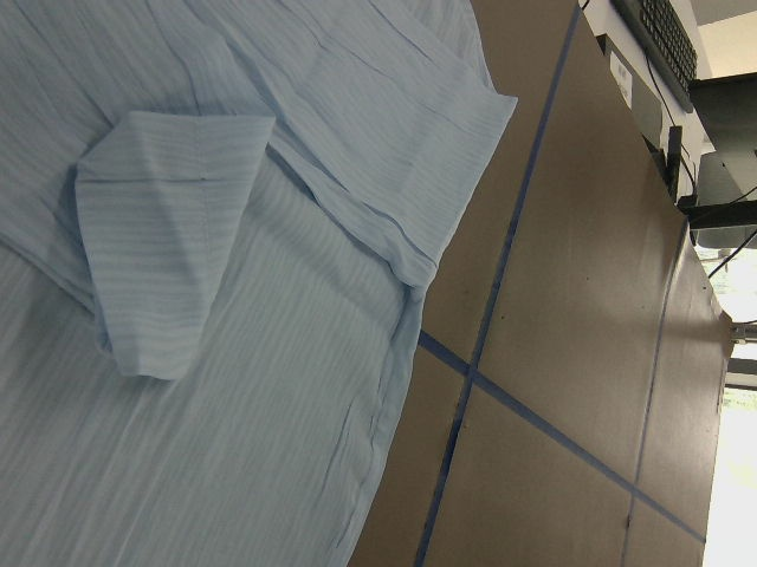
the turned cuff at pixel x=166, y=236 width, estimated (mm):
67
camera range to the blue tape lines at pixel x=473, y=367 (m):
0.42
